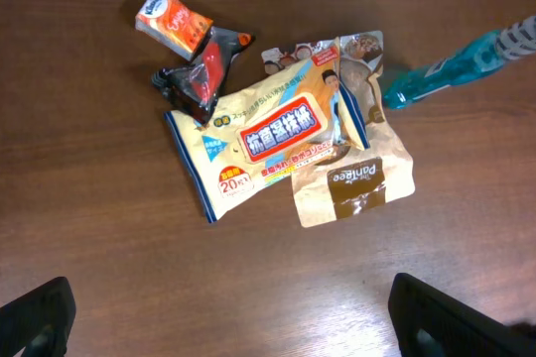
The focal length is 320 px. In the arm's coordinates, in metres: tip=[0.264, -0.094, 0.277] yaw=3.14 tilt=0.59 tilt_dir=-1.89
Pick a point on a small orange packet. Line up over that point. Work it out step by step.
Small orange packet: pixel (168, 21)
Where the gripper would land: (182, 231)
Offset right in the image ≈ -0.023 m
Offset up in the image ≈ 0.234 m
Image right, in the arm's axes = (cos(yaw), sin(yaw)) = (cos(3.14), sin(3.14)) = (-1.000, 0.002)
Image up, in the arm's axes = (-sin(yaw), cos(yaw)) = (-0.002, -1.000)
Move = offset right · image right + offset up · image up = -0.023 · (-1.000, 0.002) + 0.234 · (-0.002, -1.000) = (0.023, -0.234) m
Target = tip + move = (0.264, -0.094) + (0.023, -0.234) = (0.287, -0.328) m
Distance to move = √(0.023² + (-0.234)²) = 0.235 m
Lined up to begin with (within 0.02 m)? 0.235 ≥ 0.02, so no
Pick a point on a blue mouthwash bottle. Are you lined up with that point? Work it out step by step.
Blue mouthwash bottle: pixel (505, 45)
Where the gripper would land: (182, 231)
Offset right in the image ≈ 0.288 m
Offset up in the image ≈ 0.181 m
Image right, in the arm's axes = (cos(yaw), sin(yaw)) = (cos(3.14), sin(3.14)) = (-1.000, 0.002)
Image up, in the arm's axes = (-sin(yaw), cos(yaw)) = (-0.002, -1.000)
Move = offset right · image right + offset up · image up = 0.288 · (-1.000, 0.002) + 0.181 · (-0.002, -1.000) = (-0.288, -0.180) m
Target = tip + move = (0.264, -0.094) + (-0.288, -0.180) = (-0.024, -0.274) m
Distance to move = √((-0.288)² + (-0.180)²) = 0.340 m
Lined up (within 0.02 m)? 0.340 ≥ 0.02, so no
